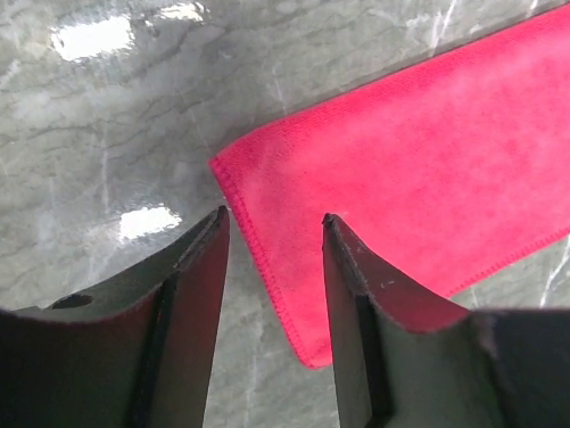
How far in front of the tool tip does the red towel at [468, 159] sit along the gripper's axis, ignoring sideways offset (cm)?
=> 8.3 centimetres
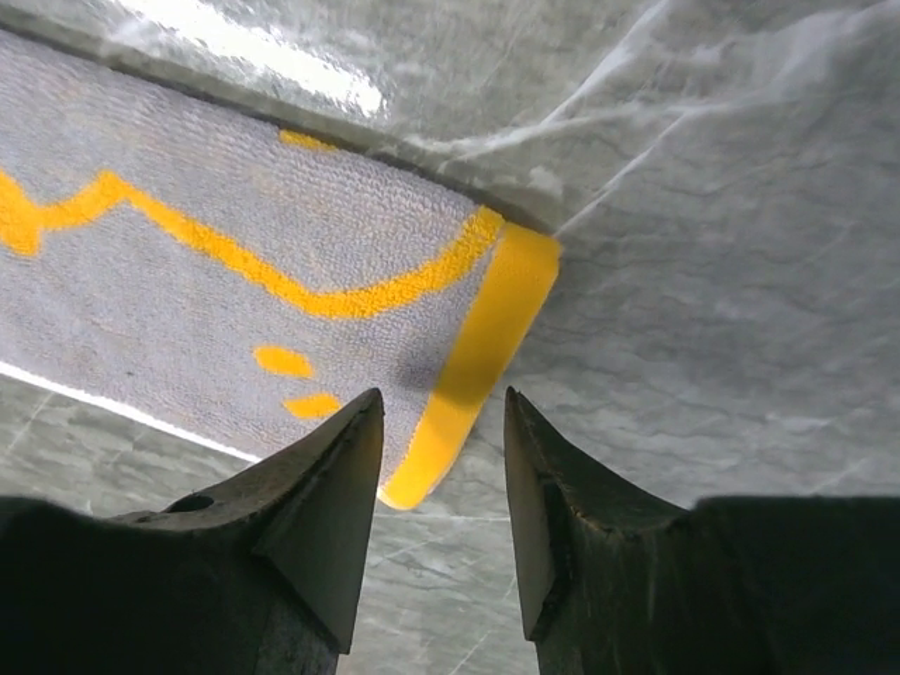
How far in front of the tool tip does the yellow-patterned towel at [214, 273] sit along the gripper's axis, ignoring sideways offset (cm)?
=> 3.3 centimetres
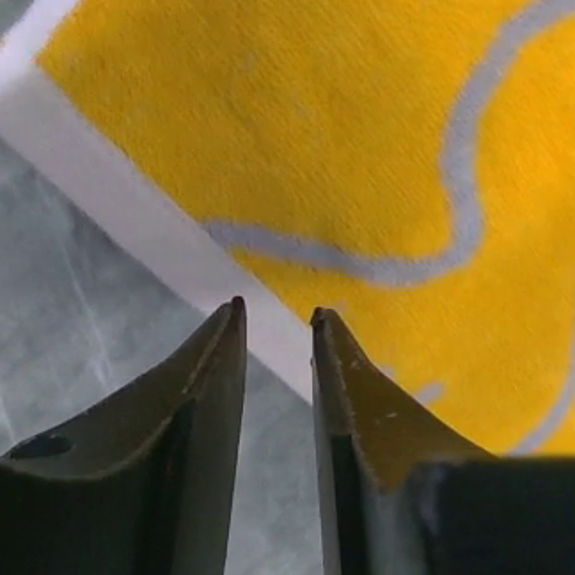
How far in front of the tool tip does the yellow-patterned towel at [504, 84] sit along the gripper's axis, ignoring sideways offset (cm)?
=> 4.6 centimetres
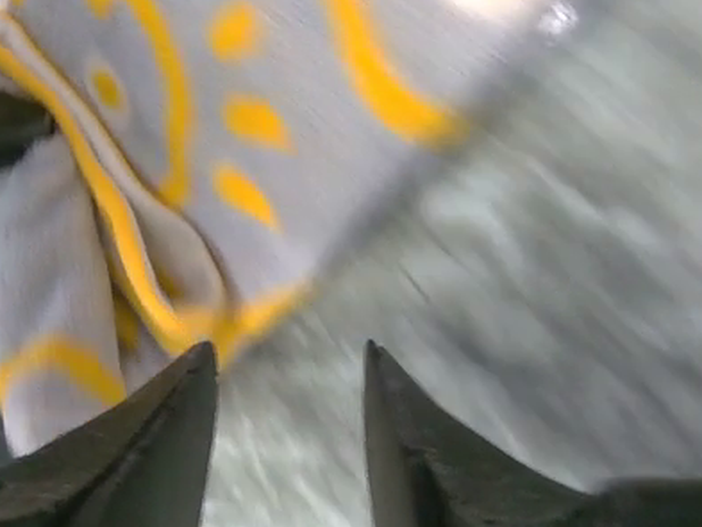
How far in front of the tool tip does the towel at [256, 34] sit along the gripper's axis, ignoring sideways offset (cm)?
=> 5.2 centimetres
